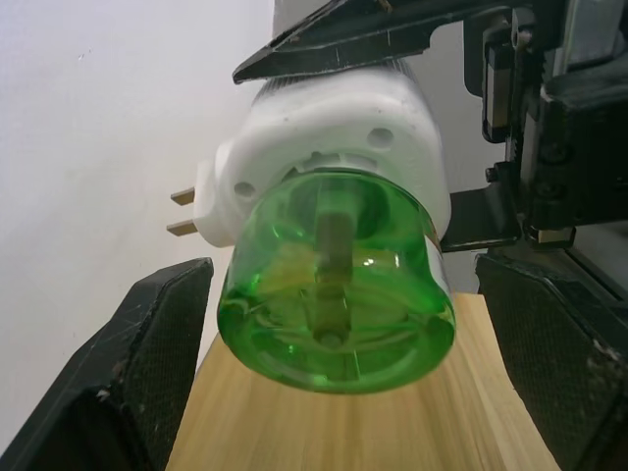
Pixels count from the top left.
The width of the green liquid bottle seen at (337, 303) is 4 centimeters.
